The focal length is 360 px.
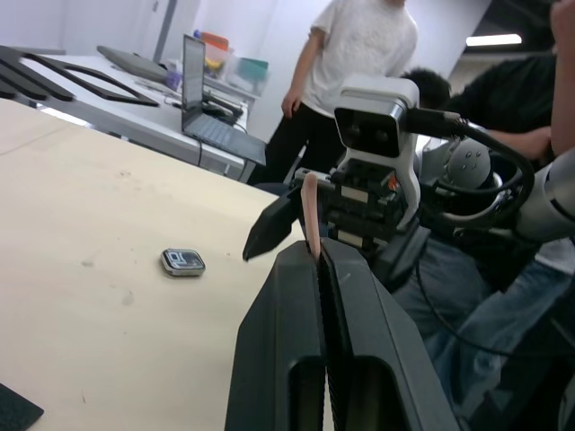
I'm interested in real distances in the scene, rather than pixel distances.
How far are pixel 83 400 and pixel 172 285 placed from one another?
0.453 feet

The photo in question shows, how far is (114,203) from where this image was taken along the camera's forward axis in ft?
1.396

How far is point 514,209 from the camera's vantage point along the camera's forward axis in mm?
294

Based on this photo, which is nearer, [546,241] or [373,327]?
[373,327]

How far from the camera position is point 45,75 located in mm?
891

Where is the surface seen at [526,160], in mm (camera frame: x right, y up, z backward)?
(168, 39, -245)

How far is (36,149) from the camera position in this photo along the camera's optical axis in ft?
1.535

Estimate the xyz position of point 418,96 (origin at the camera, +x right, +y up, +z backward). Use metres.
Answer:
(0.081, 0.074, -0.216)

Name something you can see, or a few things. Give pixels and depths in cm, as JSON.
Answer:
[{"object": "laptop", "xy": [192, 79], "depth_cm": 94.5}, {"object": "strap", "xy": [310, 208], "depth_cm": 9.2}]

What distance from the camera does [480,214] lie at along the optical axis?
0.296m

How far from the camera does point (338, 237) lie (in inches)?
9.77

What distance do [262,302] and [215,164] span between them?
0.852m

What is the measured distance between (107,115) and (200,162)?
244mm

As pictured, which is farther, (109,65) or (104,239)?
(109,65)

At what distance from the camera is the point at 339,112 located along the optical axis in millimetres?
220

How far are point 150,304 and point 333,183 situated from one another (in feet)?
0.613

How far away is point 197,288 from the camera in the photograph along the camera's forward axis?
348mm

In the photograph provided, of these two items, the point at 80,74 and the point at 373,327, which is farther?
the point at 80,74
